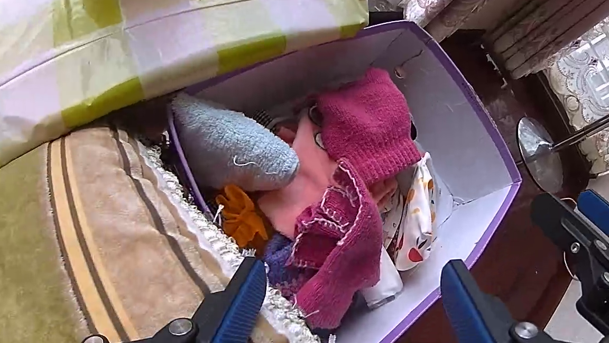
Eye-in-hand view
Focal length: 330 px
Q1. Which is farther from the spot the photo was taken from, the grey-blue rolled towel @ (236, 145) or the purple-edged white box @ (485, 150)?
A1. the purple-edged white box

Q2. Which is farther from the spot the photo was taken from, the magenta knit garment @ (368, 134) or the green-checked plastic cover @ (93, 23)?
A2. the magenta knit garment

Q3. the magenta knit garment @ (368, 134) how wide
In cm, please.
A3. 9.2 centimetres

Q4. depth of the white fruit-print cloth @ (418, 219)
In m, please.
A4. 0.285 metres

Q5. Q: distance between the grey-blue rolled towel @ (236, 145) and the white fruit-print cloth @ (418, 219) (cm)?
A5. 16.7 centimetres

